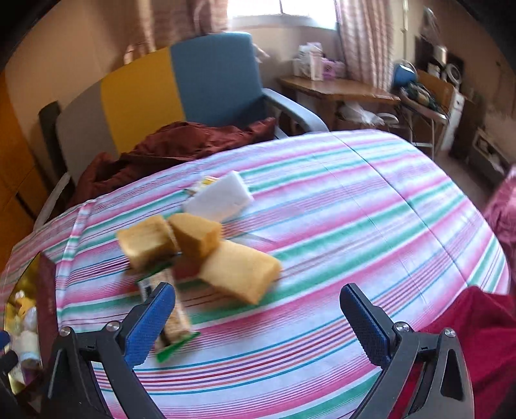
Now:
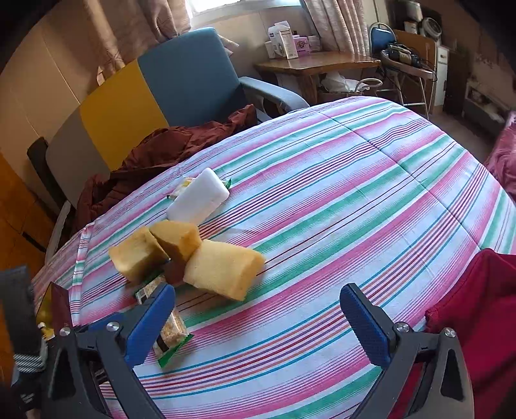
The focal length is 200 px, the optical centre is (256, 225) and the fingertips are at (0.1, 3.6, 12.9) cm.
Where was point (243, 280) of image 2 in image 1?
[261, 284]
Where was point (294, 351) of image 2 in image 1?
[300, 357]
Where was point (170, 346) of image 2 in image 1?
[173, 341]
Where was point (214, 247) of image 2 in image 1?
[235, 248]
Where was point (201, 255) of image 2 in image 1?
[221, 254]
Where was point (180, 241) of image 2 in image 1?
[203, 237]
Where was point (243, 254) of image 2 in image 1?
[264, 260]
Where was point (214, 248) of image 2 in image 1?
[235, 249]
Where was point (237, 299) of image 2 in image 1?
[252, 302]
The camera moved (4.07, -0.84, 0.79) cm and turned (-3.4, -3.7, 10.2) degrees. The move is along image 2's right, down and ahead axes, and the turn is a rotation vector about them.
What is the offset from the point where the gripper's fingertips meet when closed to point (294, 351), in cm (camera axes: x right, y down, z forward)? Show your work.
In image 1: (300, 357)
Lens distortion: too large to triangulate
Estimated depth ≈ 15.8 cm
Right of the camera ≈ 3.5 cm
Down from the camera ≈ 11.8 cm
Offset = (right, down, depth) − fingertips = (3.5, 11.8, 15.8) − (0.1, 3.6, 12.9) = (3.4, 8.2, 2.9) cm
Between the fingers? no
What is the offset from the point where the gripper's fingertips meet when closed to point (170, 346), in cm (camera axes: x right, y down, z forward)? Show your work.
In image 1: (173, 341)
Lens distortion: too large to triangulate
Estimated depth ≈ 17.3 cm
Right of the camera ≈ -9.4 cm
Down from the camera ≈ 13.1 cm
Offset = (right, down, depth) − fingertips = (-9.4, 13.1, 17.3) − (0.1, 3.6, 12.9) = (-9.5, 9.5, 4.4) cm
Between the fingers? no
